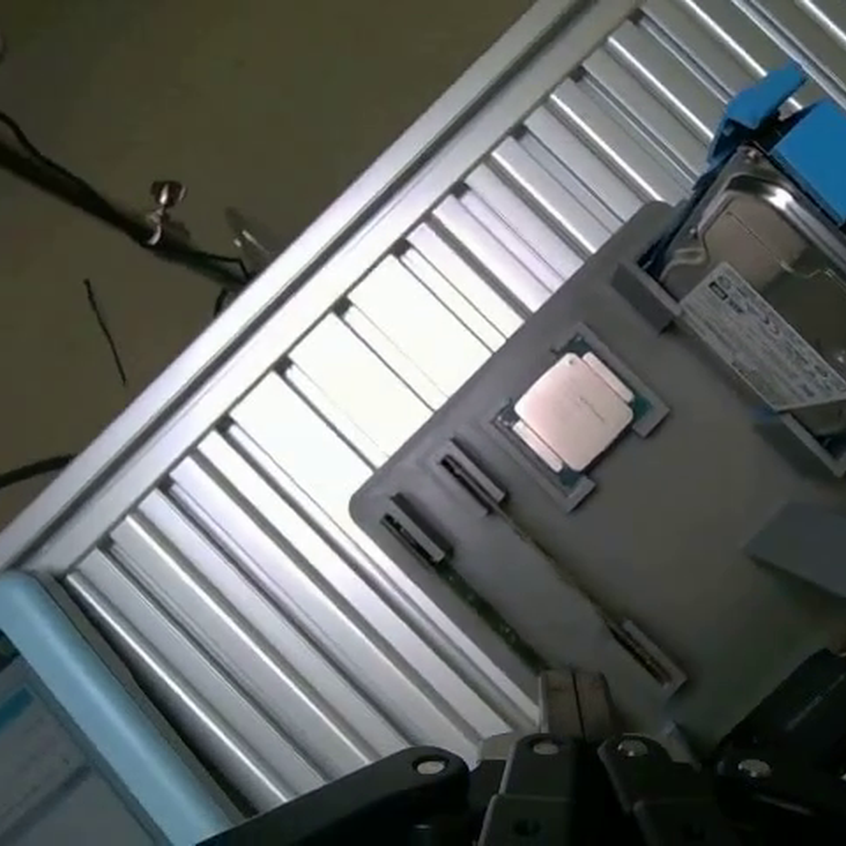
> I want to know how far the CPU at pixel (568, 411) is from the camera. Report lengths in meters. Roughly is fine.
approximately 0.31 meters
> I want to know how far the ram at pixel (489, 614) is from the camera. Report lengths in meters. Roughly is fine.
approximately 0.31 meters
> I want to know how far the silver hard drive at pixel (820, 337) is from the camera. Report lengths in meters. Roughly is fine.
approximately 0.21 meters
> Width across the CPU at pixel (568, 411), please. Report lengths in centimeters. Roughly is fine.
approximately 5 centimeters
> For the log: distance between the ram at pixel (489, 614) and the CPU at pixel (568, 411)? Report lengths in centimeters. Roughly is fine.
approximately 10 centimeters
